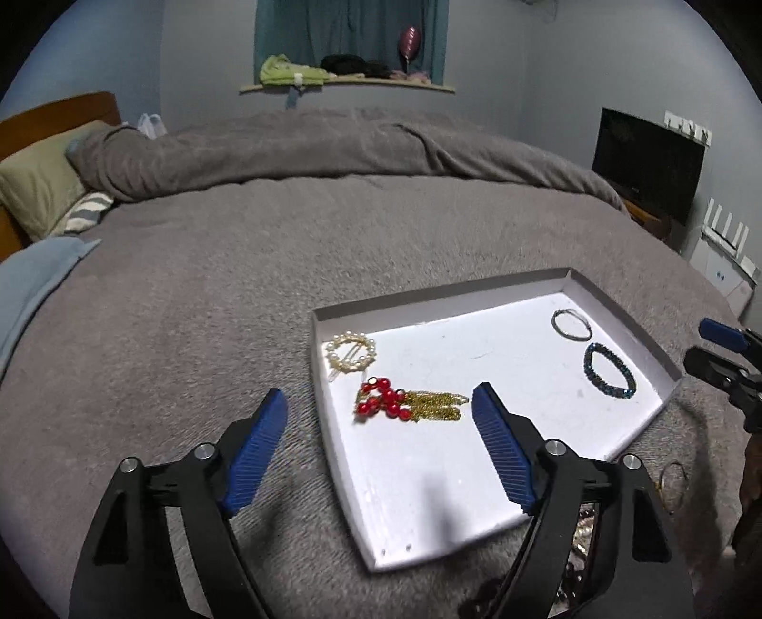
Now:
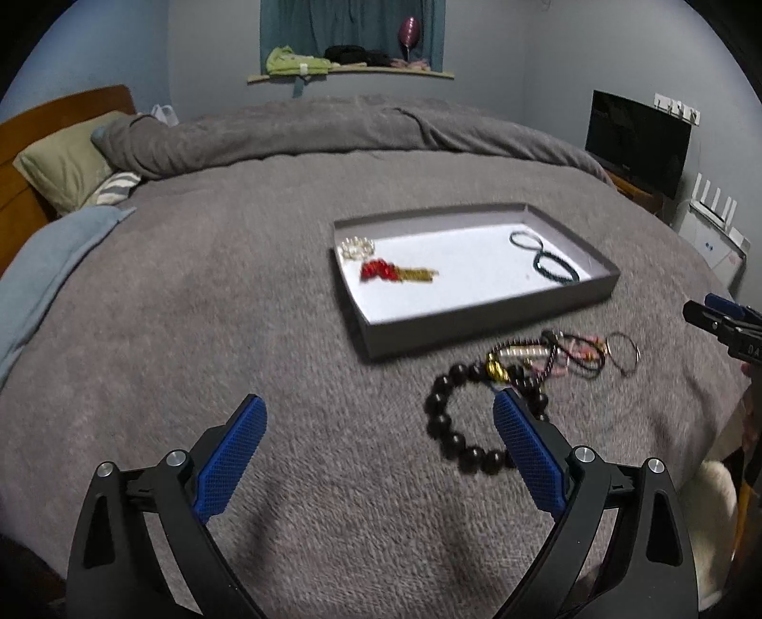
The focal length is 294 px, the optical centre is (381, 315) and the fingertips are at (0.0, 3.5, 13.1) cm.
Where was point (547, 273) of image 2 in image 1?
[602, 383]
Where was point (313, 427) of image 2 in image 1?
out of view
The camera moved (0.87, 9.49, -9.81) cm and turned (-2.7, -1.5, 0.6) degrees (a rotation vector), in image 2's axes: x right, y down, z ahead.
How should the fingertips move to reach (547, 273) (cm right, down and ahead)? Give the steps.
Match in image 1: (602, 383)
Lens distortion: too large to triangulate
Depth by eye ≈ 29.3 cm
Right of the camera ≈ 18.9 cm
Down from the camera ≈ -4.7 cm
Offset = (right, down, depth) - fingertips = (18.9, -4.7, 29.3) - (0.0, 3.5, 13.1) = (18.9, -8.2, 16.2) cm
Is that point where the fingertips would close? no
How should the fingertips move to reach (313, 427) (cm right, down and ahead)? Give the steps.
Match in image 1: out of view, so can't triangulate
Depth by eye ≈ 16.6 cm
Right of the camera ≈ -4.1 cm
Down from the camera ≈ 6.9 cm
Offset = (right, down, depth) - fingertips = (-4.1, 6.9, 16.6) - (0.0, 3.5, 13.1) = (-4.1, 3.4, 3.5) cm
Is that point where the fingertips would close? no
